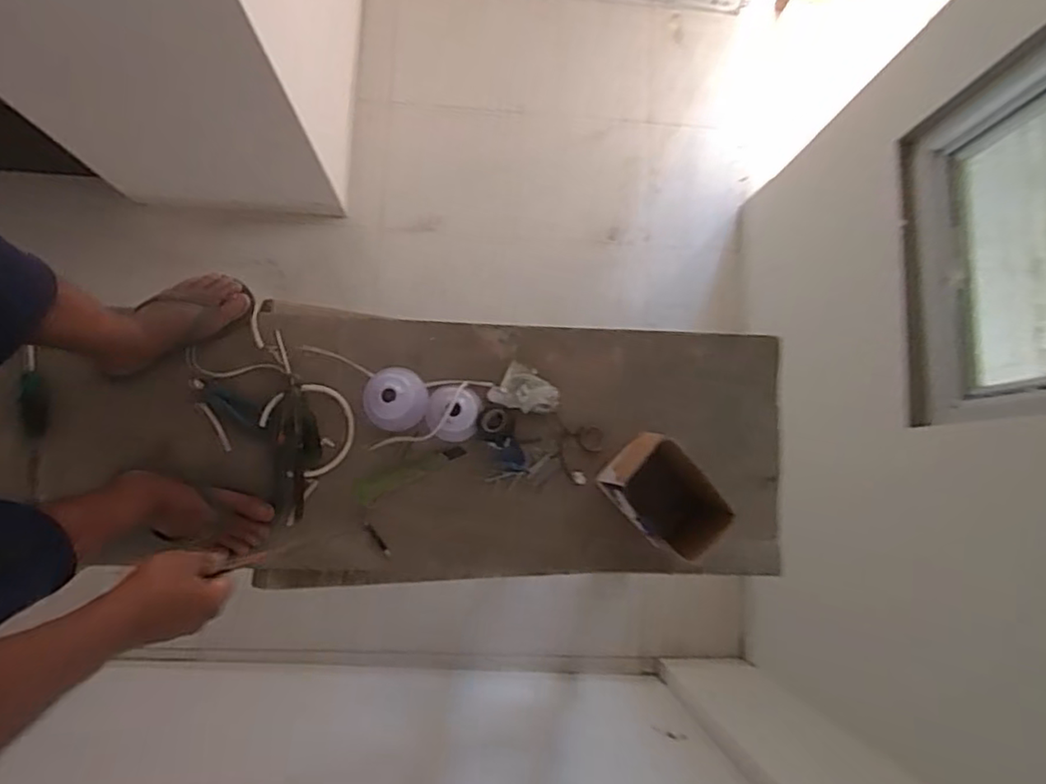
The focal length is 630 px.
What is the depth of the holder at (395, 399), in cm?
96.6
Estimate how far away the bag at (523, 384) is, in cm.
100.1
